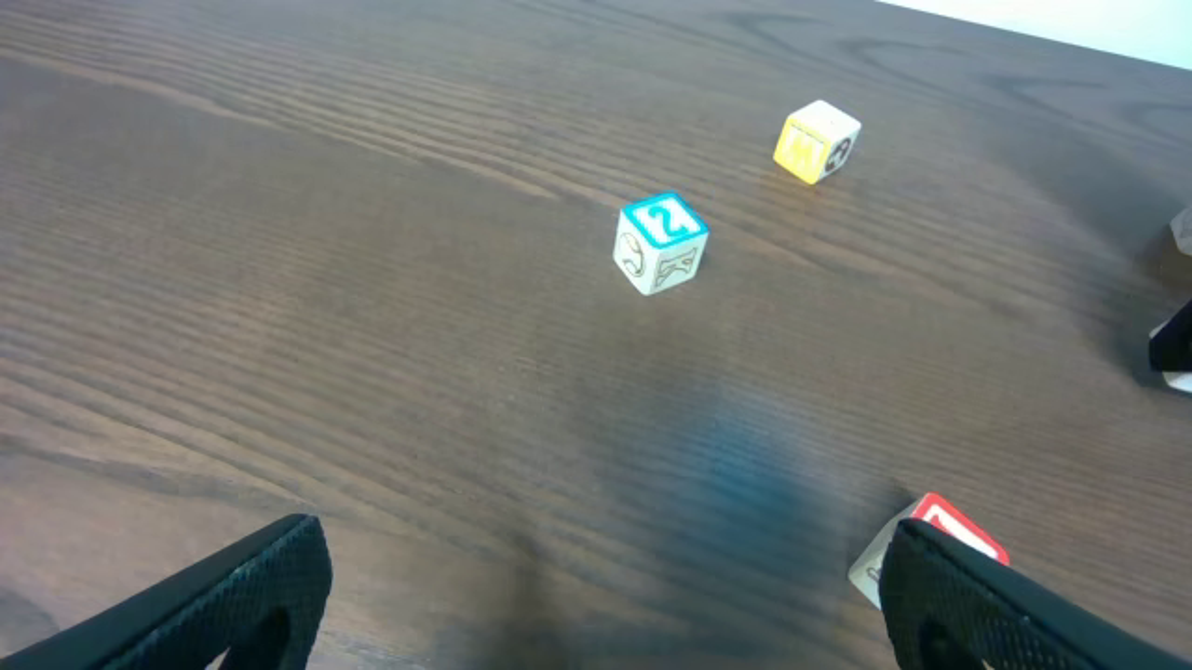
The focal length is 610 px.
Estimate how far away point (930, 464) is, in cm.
24.0
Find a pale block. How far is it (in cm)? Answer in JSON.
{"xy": [660, 226], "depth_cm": 26.0}
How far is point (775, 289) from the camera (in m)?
0.290
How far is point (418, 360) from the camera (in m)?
0.245
